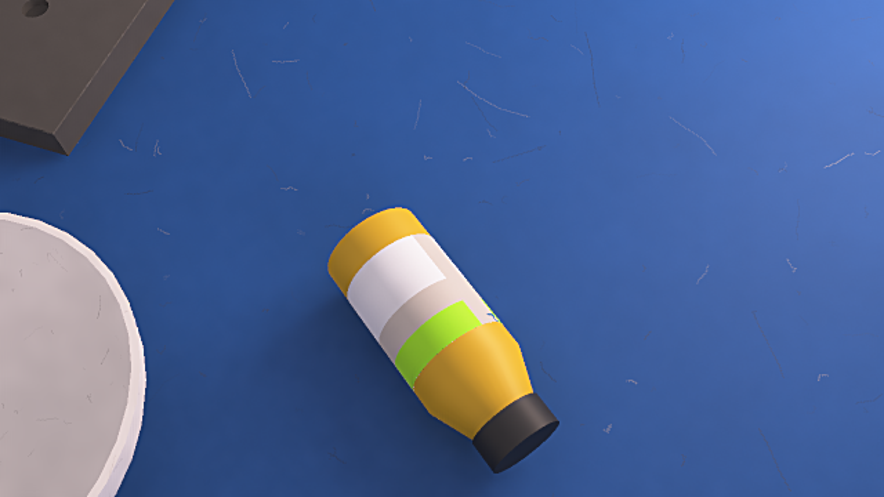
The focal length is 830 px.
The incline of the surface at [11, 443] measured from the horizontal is 0°.
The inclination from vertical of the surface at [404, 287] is 76°.
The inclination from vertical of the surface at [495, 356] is 62°.
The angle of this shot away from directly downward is 29°.
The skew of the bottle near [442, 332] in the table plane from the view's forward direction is 34°.
